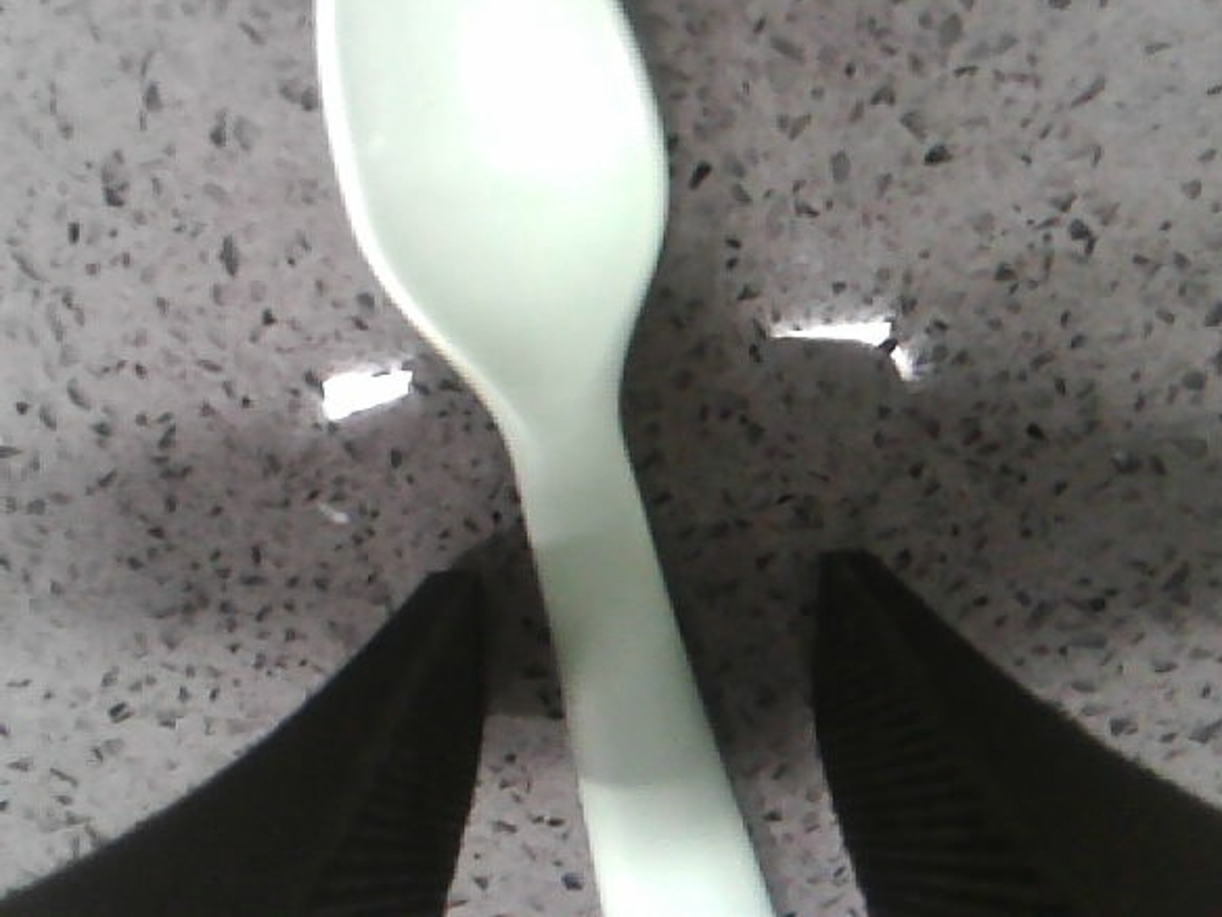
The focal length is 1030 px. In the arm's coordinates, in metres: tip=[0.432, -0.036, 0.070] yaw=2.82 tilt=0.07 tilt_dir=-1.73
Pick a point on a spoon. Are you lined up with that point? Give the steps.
Spoon: pixel (494, 126)
Going straight down, the gripper lands at: (650, 635)
Error right in the image ≈ -0.016 m
Error up in the image ≈ 0.057 m
Image right, in the arm's axes = (cos(yaw), sin(yaw)) = (cos(2.82), sin(2.82)) = (-0.949, 0.316)
Image up, in the arm's axes = (-sin(yaw), cos(yaw)) = (-0.316, -0.949)
Move = error right * image right + error up * image up = -0.016 * (-0.949, 0.316) + 0.057 * (-0.316, -0.949) = (-0.003, -0.059) m
New position = tip + move = (0.432, -0.036) + (-0.003, -0.059) = (0.429, -0.095) m
Distance to move = sqrt((-0.003)^2 + (-0.059)^2) = 0.059 m
Lined up (within 0.02 m)? 0.059 >= 0.02, so no
